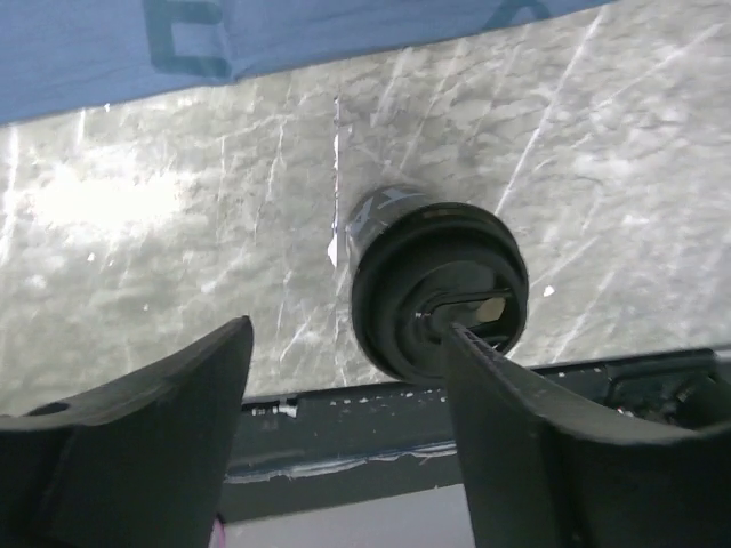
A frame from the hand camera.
Operator: Tell me which of pixel (495, 243) and pixel (478, 21) is more distant from the lens.
Robot: Pixel (478, 21).
Operator: Tell me which of pixel (603, 164) and pixel (198, 93) is more distant from the lens.
Robot: Pixel (603, 164).
Operator: Tell me which of pixel (153, 373) and pixel (708, 380) is more distant from the lens.
Robot: Pixel (708, 380).
Operator: How far does the camera sit from pixel (248, 419)?
Robot: 34.2 cm.
Operator: I'm wondering how far pixel (603, 164) is from pixel (708, 380).
Robot: 26.3 cm.
